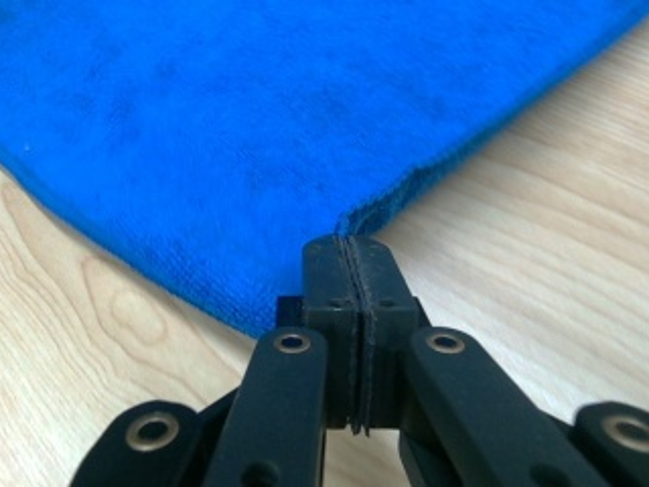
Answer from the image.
What distance is the blue cloth @ [260, 130] from the camera at? -> 16.4 cm
Estimate how far from the lens the spot at pixel [433, 449] is. -> 6.6 cm
Distance of the blue cloth @ [260, 130] relative to the spot at pixel [455, 250]? -> 8.2 cm
